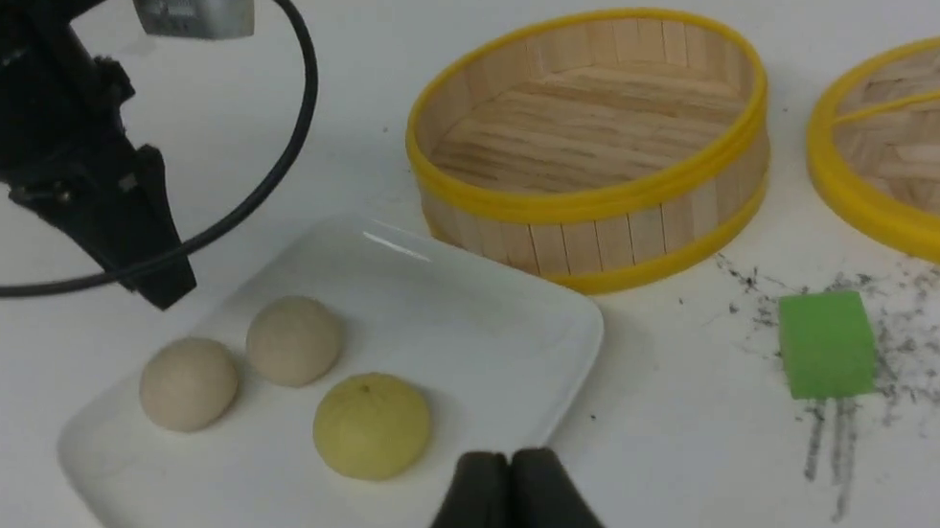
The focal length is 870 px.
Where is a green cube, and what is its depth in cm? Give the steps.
Location: (825, 326)
Endpoints: (822, 293), (833, 397)
Apparent size = √((833 − 822)² + (397 − 293)²) = 105 px
Real size ≈ 4.8 cm
Depth = focal length × real size / apparent size = 870 × 4.8 / 105 = 39.8 cm
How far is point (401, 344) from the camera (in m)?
0.489
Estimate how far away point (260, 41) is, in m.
0.894
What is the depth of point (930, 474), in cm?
36.4
